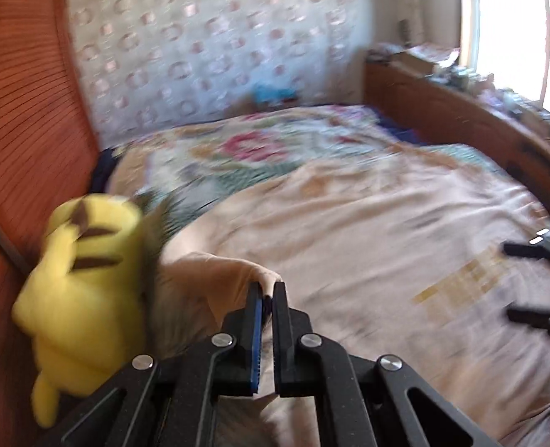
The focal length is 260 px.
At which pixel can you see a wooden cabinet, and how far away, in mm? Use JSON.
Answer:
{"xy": [460, 115], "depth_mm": 1119}

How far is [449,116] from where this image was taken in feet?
3.94

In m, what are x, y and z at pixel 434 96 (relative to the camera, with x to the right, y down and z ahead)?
(1.017, -0.809, 1.256)

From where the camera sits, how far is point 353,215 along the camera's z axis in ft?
0.93

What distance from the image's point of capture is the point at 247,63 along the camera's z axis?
1.56m

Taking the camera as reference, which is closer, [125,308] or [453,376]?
[453,376]

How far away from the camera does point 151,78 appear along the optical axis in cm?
138.7

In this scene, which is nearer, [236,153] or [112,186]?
[112,186]

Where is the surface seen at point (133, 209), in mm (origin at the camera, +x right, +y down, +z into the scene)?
(-268, -29, 435)

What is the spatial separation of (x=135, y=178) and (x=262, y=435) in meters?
0.82

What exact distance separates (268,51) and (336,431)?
197.0cm

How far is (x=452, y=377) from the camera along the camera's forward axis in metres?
0.15

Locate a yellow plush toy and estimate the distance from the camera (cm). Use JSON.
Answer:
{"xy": [82, 282], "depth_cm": 26.7}

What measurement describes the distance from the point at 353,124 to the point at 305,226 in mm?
1061

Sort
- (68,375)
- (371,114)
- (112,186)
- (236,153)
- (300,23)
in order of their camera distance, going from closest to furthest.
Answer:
(68,375)
(112,186)
(236,153)
(371,114)
(300,23)

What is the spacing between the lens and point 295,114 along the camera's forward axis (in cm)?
121.3

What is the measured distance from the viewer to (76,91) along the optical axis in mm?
645

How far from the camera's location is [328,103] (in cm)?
190.3

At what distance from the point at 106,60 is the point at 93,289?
1.70 meters
